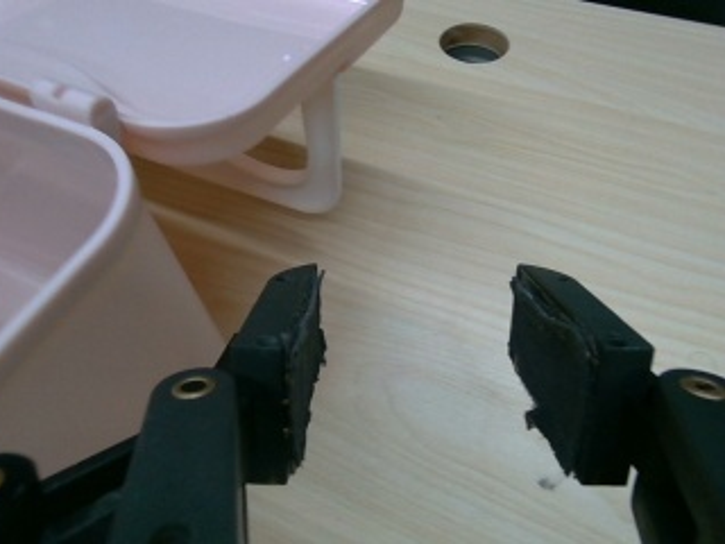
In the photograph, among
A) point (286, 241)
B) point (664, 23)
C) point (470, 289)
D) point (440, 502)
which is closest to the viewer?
point (440, 502)

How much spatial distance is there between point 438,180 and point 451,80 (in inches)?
3.59

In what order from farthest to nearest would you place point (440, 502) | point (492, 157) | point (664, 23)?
1. point (664, 23)
2. point (492, 157)
3. point (440, 502)

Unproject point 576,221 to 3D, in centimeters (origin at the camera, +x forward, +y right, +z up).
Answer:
(25.7, 11.3, 2.7)

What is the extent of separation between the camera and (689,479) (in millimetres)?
54

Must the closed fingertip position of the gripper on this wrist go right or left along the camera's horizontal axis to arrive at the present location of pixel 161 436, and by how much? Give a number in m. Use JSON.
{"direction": "left", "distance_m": 0.036}

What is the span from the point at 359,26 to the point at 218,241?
0.425 feet

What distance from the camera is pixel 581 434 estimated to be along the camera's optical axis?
0.07 meters

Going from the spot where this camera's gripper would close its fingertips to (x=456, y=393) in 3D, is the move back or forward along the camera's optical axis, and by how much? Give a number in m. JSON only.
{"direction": "forward", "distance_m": 0.097}

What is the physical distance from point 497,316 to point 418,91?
0.552 ft

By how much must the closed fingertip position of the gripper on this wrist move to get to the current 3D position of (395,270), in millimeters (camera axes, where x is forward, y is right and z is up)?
(133, 5, 7)

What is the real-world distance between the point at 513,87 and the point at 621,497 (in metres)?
0.25

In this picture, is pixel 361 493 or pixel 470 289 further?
pixel 470 289

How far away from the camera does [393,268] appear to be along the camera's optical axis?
9.67 inches

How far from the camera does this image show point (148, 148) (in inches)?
6.21

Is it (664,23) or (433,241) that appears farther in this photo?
(664,23)

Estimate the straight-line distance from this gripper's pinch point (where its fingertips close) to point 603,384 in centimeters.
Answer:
5.0

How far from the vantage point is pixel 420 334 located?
0.739ft

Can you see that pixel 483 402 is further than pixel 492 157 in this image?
No

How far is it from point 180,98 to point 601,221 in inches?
8.29

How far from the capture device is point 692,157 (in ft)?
0.91

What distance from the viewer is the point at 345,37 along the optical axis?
0.18 m

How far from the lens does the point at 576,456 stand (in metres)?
0.07

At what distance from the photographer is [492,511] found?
18.4cm

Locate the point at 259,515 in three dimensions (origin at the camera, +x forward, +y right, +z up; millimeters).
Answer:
(186, -39, -92)

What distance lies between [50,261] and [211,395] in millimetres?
205

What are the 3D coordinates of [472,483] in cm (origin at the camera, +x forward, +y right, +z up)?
(18.9, 4.3, -8.2)
